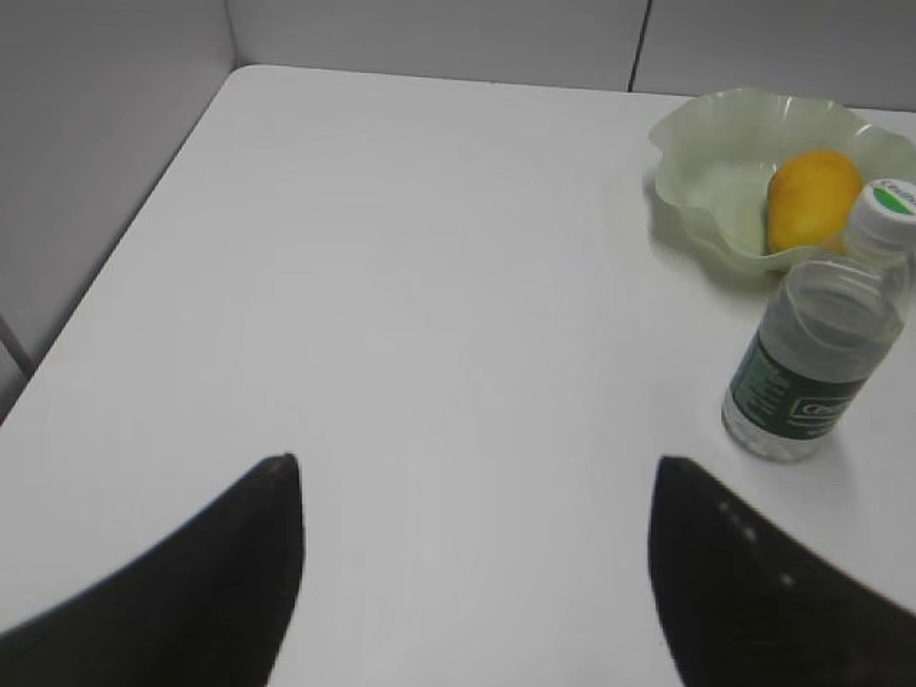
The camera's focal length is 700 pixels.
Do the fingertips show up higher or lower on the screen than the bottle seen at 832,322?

lower

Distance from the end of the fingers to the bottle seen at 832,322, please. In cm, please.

27.7 centimetres

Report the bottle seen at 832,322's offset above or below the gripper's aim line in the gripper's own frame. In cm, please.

down by 4.6 centimetres

